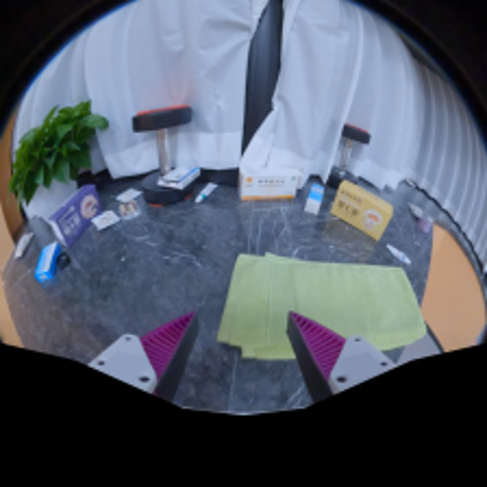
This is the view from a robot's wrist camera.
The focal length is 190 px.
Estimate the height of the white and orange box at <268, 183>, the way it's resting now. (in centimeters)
As it sits, the white and orange box at <268, 183> is 7.6 cm tall.
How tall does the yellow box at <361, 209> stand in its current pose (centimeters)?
The yellow box at <361, 209> stands 9.6 cm high.
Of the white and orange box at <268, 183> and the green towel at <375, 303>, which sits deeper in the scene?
Of the two, the white and orange box at <268, 183> and the green towel at <375, 303>, the farther is the white and orange box.
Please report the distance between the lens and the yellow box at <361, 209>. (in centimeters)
The yellow box at <361, 209> appears at a camera distance of 43.9 cm.
